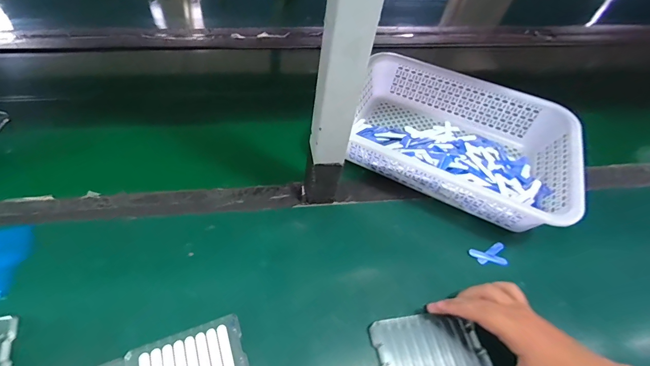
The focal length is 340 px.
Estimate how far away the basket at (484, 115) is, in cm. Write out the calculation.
Endpoints: (354, 116), (585, 188)
Actual span ≈ 40.0 cm
Span in pixels = √((585 − 354)² + (188 − 116)²) = 242 px
Distance = focal length × actual span ÷ span in pixels = 340 × 40.0 ÷ 242 = 56.2 cm
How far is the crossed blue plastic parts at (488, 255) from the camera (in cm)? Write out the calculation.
Endpoints: (468, 253), (504, 246)
Actual span ≈ 5.2 cm
Span in pixels = √((504 − 468)² + (253 − 246)²) = 37 px
Distance = focal length × actual span ÷ span in pixels = 340 × 5.2 ÷ 37 = 47.8 cm
